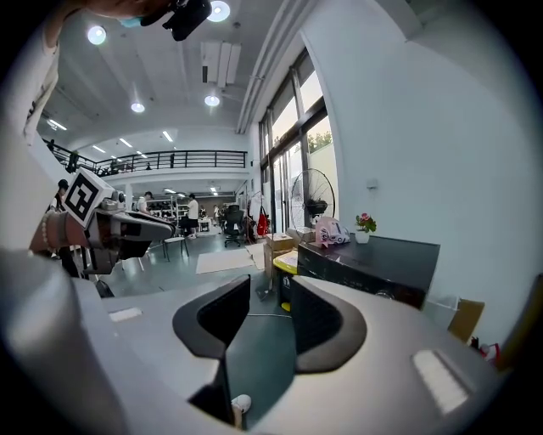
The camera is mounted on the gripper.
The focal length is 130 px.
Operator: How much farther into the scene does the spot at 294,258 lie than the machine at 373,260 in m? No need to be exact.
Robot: 0.8
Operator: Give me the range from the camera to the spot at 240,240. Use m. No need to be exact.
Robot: 3.7
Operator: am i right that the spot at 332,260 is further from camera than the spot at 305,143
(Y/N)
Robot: N.
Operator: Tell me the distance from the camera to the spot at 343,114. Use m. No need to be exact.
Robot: 1.0
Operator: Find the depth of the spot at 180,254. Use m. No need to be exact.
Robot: 2.6
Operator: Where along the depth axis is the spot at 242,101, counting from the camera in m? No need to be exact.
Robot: 3.5
